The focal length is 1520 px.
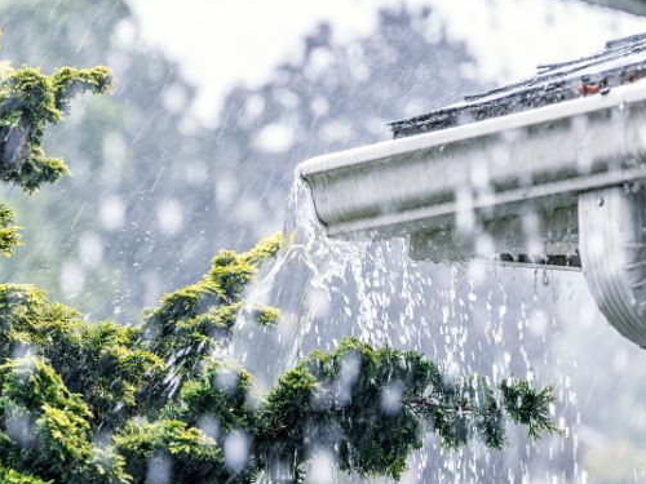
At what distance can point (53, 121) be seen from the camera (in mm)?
7757

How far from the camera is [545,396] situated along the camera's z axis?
645 cm

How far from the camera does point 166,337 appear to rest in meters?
7.52

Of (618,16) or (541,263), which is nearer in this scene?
(618,16)

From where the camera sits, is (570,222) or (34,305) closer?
(570,222)

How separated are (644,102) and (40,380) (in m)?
3.32

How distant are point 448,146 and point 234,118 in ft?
52.6

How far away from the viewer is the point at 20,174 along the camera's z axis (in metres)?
7.63

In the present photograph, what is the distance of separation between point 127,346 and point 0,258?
32.1ft

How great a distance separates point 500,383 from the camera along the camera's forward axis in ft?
20.9

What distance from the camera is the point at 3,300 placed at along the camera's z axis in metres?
6.65

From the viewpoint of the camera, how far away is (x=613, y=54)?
4.01m

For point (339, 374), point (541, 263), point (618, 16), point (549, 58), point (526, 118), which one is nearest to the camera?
point (618, 16)

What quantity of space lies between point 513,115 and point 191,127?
15756mm

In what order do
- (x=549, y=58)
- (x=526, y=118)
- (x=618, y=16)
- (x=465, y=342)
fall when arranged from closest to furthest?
(x=618, y=16)
(x=526, y=118)
(x=465, y=342)
(x=549, y=58)

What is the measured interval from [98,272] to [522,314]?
4.72 metres

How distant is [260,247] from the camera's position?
7.69 m

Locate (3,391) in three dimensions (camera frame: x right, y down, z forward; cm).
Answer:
(-126, 59, 602)

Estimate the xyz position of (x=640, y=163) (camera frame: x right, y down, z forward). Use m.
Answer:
(0.71, -0.18, 3.36)

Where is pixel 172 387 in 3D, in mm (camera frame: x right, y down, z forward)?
(-716, 695, 7246)

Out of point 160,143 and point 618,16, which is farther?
point 160,143

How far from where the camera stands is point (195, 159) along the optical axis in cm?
1872

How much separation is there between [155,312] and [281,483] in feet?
4.90
